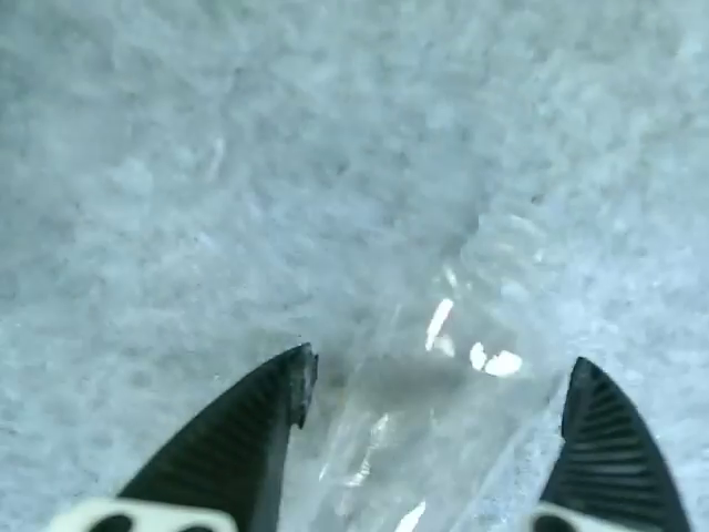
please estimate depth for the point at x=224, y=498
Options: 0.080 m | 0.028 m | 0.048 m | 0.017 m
0.080 m
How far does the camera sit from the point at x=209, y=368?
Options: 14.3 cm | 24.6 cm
14.3 cm
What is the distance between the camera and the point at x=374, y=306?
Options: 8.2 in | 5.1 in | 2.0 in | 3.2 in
5.1 in
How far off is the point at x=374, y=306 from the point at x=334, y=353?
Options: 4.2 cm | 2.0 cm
2.0 cm
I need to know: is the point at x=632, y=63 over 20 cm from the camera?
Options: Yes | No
No
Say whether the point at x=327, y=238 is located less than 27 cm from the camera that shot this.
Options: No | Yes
Yes
